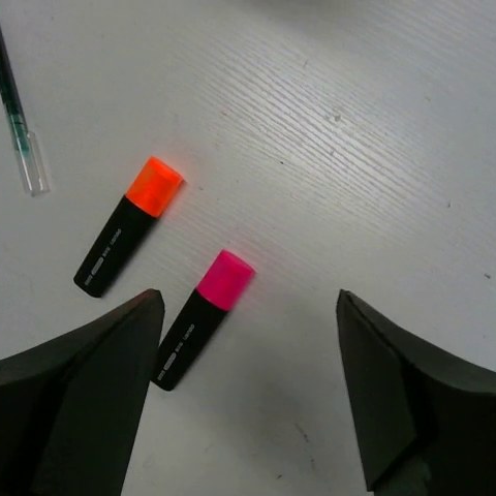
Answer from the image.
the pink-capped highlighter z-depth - 263 mm
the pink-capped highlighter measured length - 106 mm
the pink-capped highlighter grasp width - 26 mm
